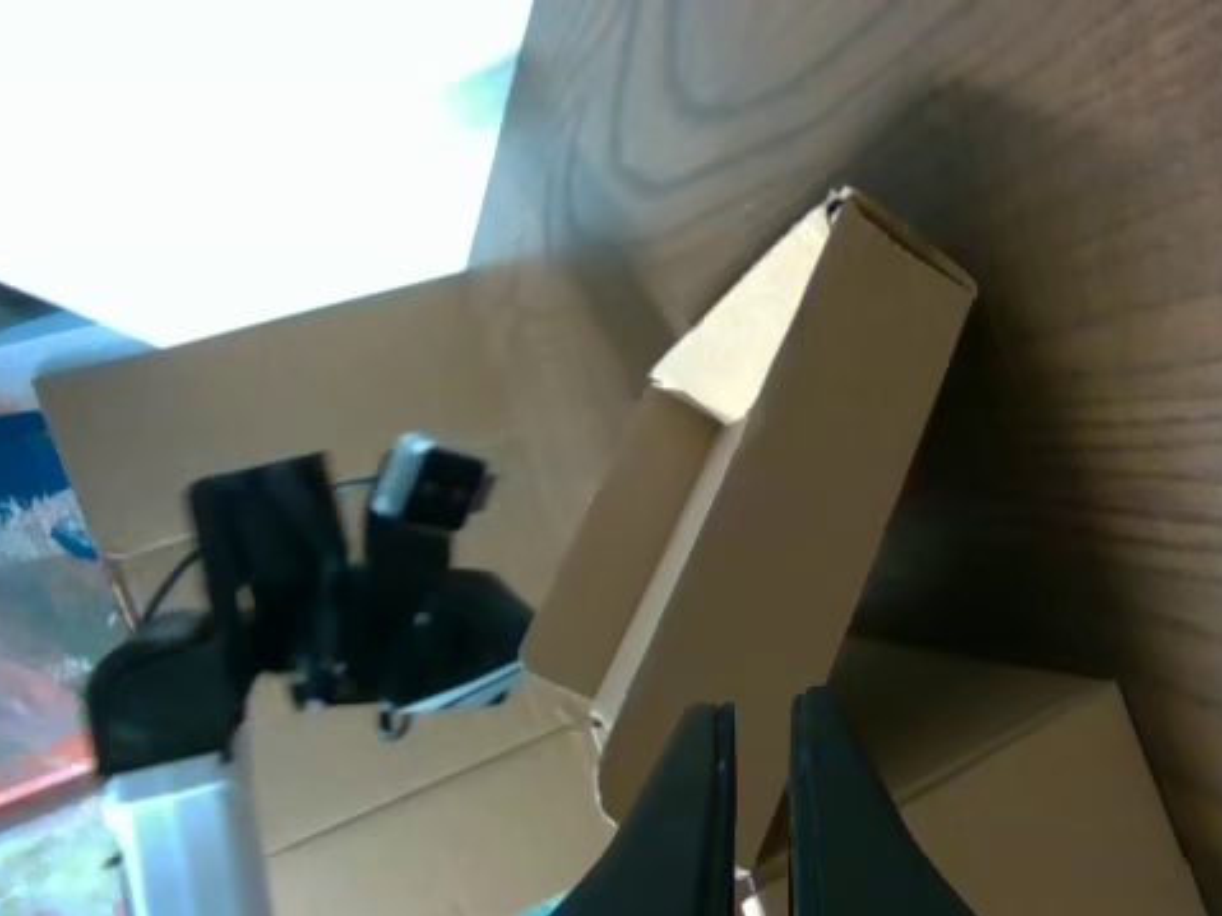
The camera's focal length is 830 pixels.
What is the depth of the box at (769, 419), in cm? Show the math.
Physical size: about 13.0 cm
Opposite edges: (617, 817), (855, 195)
Size in pixels = sqrt((855 - 617)^2 + (817 - 195)^2) = 666 px
Distance from the camera = focal length * physical size / size in pixels = 830 * 13.0 / 666 = 16.2 cm
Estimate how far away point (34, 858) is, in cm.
91.7
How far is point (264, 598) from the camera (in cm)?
43.6
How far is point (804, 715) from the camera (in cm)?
8.3
